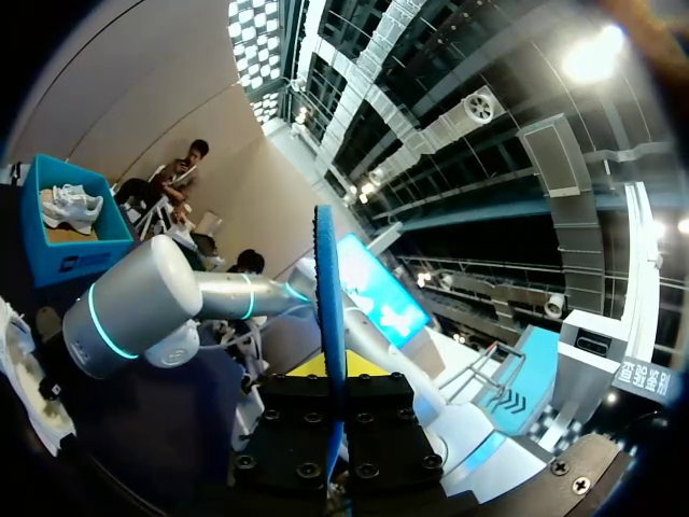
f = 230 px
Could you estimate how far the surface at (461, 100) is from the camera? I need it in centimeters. 255.0
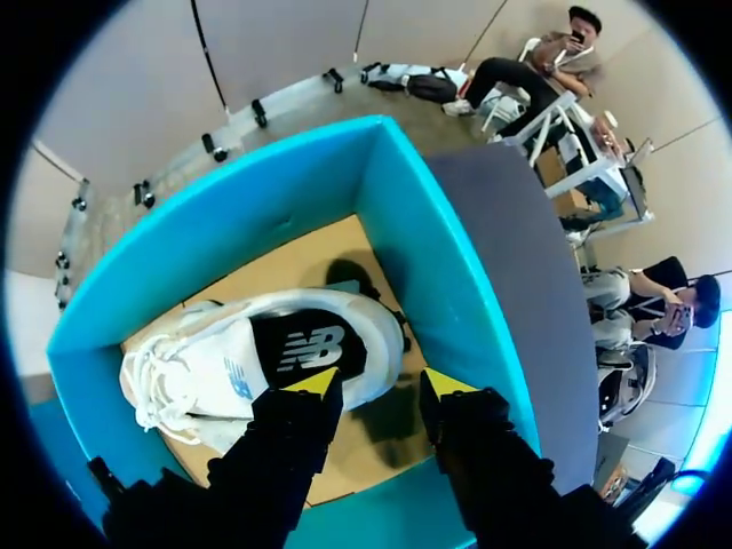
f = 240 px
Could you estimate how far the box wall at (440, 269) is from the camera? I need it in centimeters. 13.4
